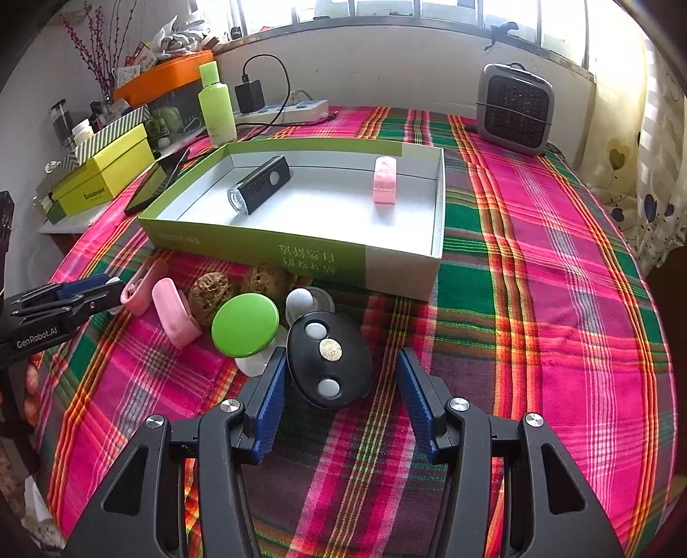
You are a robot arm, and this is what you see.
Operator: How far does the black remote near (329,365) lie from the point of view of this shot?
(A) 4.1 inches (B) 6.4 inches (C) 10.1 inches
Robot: (A) 4.1 inches
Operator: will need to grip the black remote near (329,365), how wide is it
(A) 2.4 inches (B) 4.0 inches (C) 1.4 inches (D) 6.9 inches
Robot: (C) 1.4 inches
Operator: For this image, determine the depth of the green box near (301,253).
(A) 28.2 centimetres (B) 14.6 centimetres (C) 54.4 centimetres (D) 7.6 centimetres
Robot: (B) 14.6 centimetres
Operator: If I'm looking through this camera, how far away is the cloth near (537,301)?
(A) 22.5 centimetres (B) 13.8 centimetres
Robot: (B) 13.8 centimetres
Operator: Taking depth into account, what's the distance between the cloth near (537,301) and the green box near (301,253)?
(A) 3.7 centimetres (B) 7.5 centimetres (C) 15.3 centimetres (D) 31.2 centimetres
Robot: (C) 15.3 centimetres
